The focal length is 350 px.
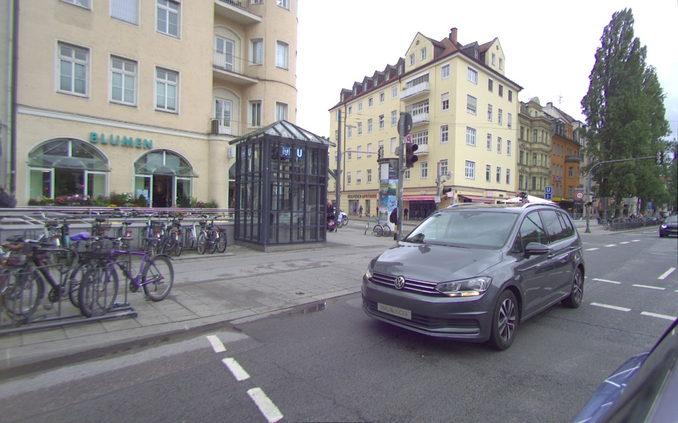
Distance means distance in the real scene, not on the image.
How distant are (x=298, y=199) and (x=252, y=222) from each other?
2734 millimetres

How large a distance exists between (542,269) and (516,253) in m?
7.93

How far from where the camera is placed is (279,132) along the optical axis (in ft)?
35.3

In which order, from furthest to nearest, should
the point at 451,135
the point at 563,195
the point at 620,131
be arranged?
the point at 563,195 > the point at 620,131 > the point at 451,135

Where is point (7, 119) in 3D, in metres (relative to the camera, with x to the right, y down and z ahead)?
(-13.48, -3.50, 14.45)

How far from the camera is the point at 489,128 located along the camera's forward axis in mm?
41811

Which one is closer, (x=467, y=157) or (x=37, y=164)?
(x=37, y=164)

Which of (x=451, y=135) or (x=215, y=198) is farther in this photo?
(x=451, y=135)

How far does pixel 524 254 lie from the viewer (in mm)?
4187

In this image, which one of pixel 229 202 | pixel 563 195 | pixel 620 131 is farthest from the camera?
pixel 563 195

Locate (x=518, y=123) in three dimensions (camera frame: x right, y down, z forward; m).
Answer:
(24.88, -10.99, 47.34)

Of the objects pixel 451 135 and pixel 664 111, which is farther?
pixel 664 111

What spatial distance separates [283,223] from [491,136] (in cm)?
3863

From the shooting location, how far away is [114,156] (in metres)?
17.0

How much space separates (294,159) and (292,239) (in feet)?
12.3

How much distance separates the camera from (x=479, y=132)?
132 feet

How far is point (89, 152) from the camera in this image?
1841cm

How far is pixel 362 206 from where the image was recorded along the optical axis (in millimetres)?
48142

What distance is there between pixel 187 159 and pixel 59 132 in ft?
18.3

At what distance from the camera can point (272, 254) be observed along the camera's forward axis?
10.1 metres

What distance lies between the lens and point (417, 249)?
4564 mm

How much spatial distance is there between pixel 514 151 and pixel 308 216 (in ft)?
142

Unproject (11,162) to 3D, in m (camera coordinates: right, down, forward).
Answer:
(-13.43, -1.79, 14.56)
